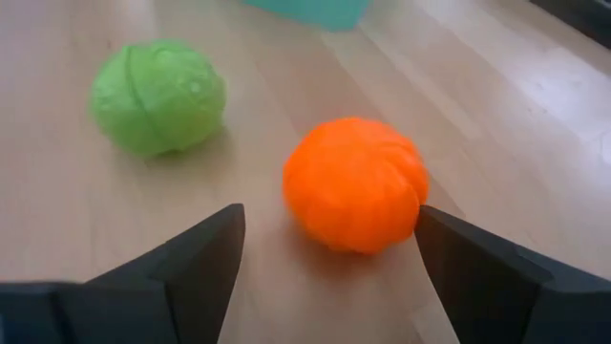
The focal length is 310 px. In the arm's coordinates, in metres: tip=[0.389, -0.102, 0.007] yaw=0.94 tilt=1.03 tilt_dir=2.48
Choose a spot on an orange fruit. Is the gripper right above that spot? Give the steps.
Orange fruit: at (355, 183)
Where the gripper would land: (334, 221)
Error right in the image ≈ 0.004 m
Error up in the image ≈ 0.003 m
Image right, in the arm's axes = (cos(yaw), sin(yaw)) = (cos(0.94), sin(0.94)) = (0.590, 0.808)
Image up, in the arm's axes = (-sin(yaw), cos(yaw)) = (-0.808, 0.590)
Move = error right * image right + error up * image up = 0.004 * (0.590, 0.808) + 0.003 * (-0.808, 0.590) = (0.000, 0.005) m
Goal = tip + move = (0.389, -0.102) + (0.000, 0.005) = (0.389, -0.097) m
Length of the move = sqrt(0.000^2 + 0.005^2) = 0.005 m
Lined up (within 0.02 m)? 0.005 < 0.02, so yes
